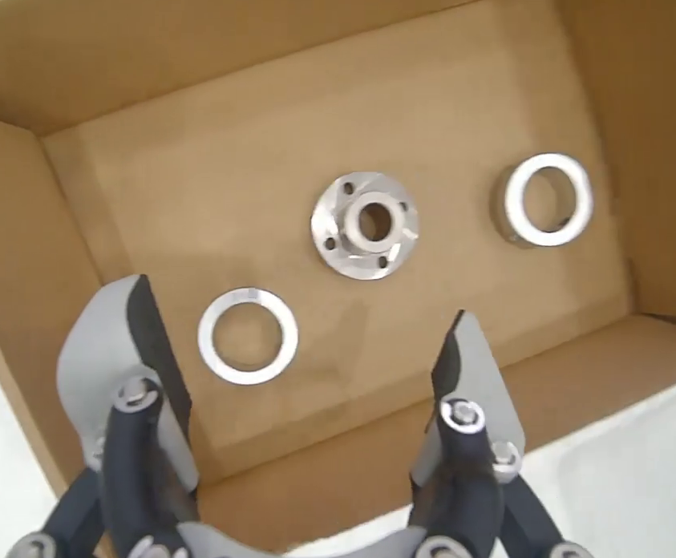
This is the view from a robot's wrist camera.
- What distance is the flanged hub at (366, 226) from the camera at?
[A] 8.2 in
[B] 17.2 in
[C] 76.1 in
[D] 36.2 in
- A
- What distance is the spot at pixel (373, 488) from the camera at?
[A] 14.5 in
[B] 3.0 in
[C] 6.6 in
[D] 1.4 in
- C
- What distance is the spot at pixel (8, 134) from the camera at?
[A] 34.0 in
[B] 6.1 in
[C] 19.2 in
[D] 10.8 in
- B
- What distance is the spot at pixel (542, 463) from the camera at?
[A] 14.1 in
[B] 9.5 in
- B
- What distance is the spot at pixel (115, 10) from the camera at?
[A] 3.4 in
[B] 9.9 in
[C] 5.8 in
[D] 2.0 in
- C
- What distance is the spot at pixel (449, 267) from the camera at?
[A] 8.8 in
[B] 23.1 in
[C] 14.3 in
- A
